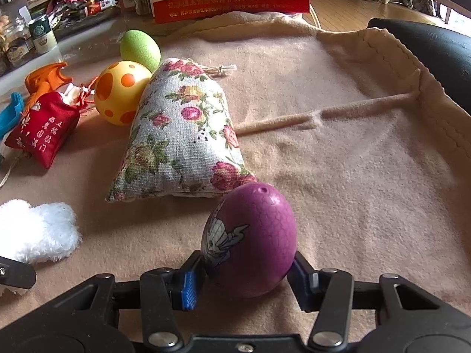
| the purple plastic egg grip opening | 38 mm |
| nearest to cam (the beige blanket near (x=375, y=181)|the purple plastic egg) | the purple plastic egg |
